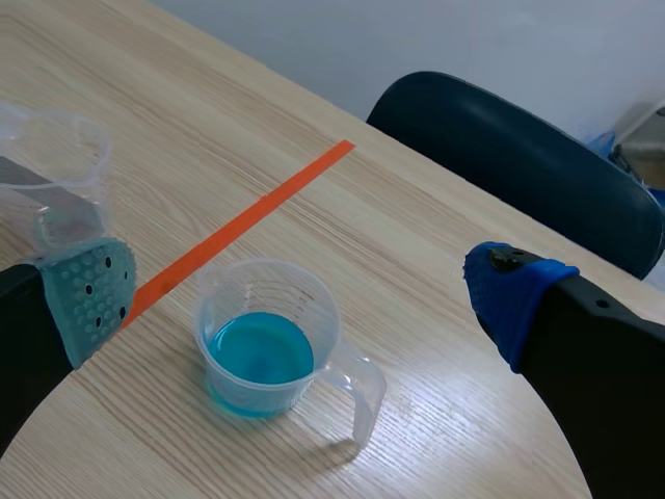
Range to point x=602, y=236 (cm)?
It's about 54.2 cm away.
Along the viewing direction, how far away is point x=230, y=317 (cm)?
30.1 cm.
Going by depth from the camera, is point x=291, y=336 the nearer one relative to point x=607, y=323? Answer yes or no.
No
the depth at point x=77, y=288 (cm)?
Approximately 8.7 cm.
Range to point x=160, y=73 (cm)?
I'd say 55.1 cm.
